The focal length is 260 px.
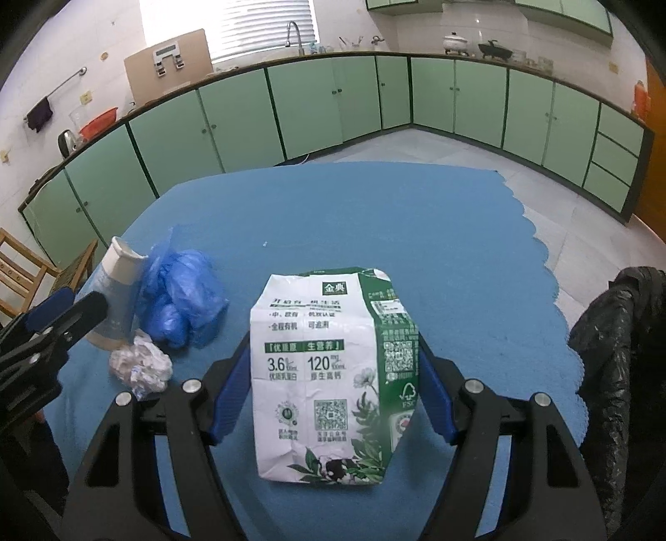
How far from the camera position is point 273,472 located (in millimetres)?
79

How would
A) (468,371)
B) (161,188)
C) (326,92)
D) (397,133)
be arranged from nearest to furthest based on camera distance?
(468,371) < (161,188) < (326,92) < (397,133)

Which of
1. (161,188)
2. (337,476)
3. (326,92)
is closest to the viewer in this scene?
(337,476)

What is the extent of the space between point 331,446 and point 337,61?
1.968 m

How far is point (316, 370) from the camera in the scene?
0.094 meters

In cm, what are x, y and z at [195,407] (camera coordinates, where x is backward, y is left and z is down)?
(-6.4, 4.4, 4.3)

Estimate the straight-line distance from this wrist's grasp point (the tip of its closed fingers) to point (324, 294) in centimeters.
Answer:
2.6

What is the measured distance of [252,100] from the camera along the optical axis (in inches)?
47.69

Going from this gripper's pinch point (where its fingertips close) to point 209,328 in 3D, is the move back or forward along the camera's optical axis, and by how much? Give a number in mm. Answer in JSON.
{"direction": "forward", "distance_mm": 31}

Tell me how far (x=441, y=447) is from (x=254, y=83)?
1.684m

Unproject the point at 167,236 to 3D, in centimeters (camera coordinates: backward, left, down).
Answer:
(-27.9, 21.7, -4.5)

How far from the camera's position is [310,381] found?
0.303ft

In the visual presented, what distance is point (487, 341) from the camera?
0.447ft

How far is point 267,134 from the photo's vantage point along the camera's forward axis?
4.632ft

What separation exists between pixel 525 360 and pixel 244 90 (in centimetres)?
164.8

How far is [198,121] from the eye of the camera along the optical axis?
43.27 inches

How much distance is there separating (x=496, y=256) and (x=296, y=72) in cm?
168.0

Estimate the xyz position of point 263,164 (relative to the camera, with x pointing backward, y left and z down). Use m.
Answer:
(-1.516, 0.466, -0.700)

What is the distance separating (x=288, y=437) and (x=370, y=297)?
7.8 cm

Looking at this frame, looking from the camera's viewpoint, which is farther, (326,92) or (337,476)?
(326,92)

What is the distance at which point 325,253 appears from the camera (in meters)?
0.213

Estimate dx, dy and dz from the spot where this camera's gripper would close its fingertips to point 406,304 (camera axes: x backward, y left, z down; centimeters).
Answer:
(-3.8, -4.7, -1.5)

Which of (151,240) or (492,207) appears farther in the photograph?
(151,240)

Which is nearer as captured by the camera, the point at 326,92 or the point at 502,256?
the point at 502,256

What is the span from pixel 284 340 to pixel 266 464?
0.056m

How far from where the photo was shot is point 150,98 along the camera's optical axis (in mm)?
946

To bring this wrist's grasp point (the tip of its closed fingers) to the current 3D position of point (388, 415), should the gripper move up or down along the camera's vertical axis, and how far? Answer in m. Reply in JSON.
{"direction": "down", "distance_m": 0.020}
